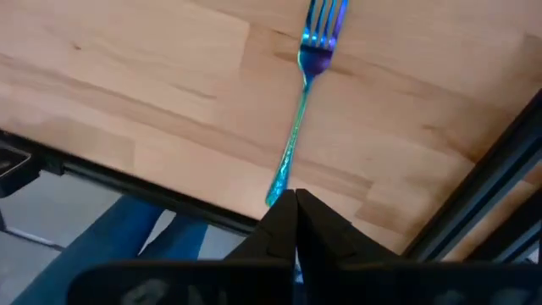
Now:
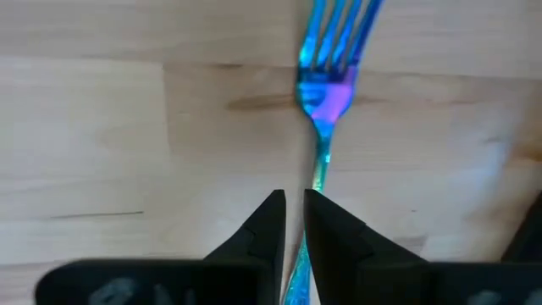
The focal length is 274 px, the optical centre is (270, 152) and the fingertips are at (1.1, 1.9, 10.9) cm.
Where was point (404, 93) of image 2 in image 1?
[373, 76]
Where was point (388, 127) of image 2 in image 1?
[359, 94]
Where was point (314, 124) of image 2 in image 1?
[303, 74]
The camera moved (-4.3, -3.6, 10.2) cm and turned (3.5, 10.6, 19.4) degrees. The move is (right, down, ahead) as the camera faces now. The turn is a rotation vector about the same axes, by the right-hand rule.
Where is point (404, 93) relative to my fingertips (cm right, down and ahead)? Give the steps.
In image 1: (373, 76)
Lens distortion: small
Corrected for the turn = (373, 76) rotated by (-3.5, -10.6, -19.4) degrees = (292, 76)
Shift in x = 292 - 404 = -112 px
Pixels from centre = 292 - 270 = 22 px
Depth = (focal length * move right - pixels from centre * move ahead) / shift = (274 * (-4.3) - 22 * 10.2) / (-112) = (-1178.2 - 224.4) / (-112) = -1402.6 / (-112) = 12.5 cm
Right of the camera = (x - centre x) * depth / focal length = (404 - 270) * 12.5 / 274 = 6.1 cm
Down from the camera = (y - centre y) * depth / focal length = (93 - 152) * 12.5 / 274 = -2.7 cm
From the fingertips = (right, down, depth) - fingertips = (6.1, -2.7, 12.5) - (1.1, 1.9, 10.9) = (5.0, -4.6, 1.6) cm
If I closed now, would that point be between the fingertips? no
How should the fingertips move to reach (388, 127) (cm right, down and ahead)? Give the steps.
In image 1: (359, 94)
Lens distortion: small
Corrected for the turn = (359, 94) rotated by (-3.5, -10.6, -19.4) degrees = (286, 96)
Shift in x = 286 - 388 = -102 px
Pixels from centre = 286 - 270 = 16 px
Depth = (focal length * move right - pixels from centre * move ahead) / shift = (274 * (-4.3) - 16 * 10.2) / (-102) = (-1178.2 - 163.2) / (-102) = -1341.4 / (-102) = 13.2 cm
Right of the camera = (x - centre x) * depth / focal length = (388 - 270) * 13.2 / 274 = 5.7 cm
Down from the camera = (y - centre y) * depth / focal length = (127 - 152) * 13.2 / 274 = -1.2 cm
From the fingertips = (right, down, depth) - fingertips = (5.7, -1.2, 13.2) - (1.1, 1.9, 10.9) = (4.6, -3.1, 2.3) cm
If I closed now, would that point be between the fingertips? no
